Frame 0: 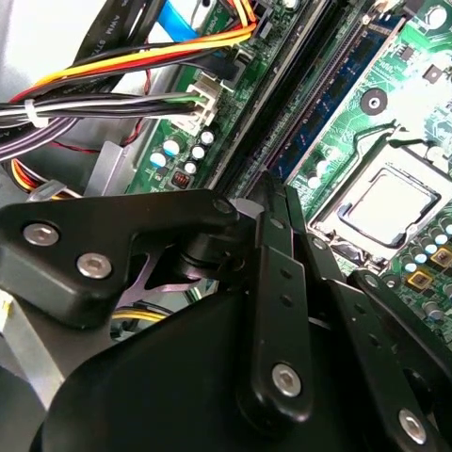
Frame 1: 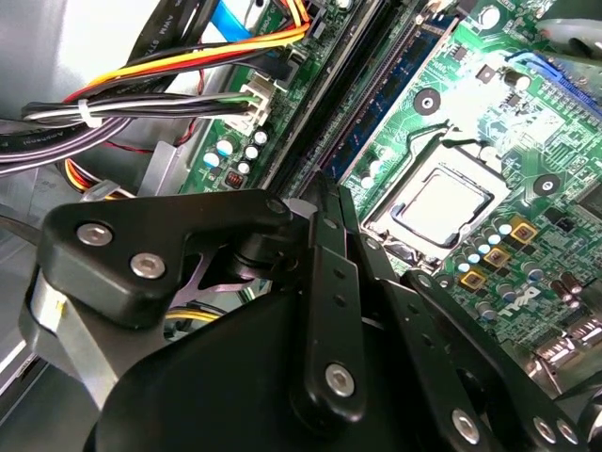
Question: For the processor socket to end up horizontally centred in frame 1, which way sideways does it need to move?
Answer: left

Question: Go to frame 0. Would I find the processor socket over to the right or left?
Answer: right

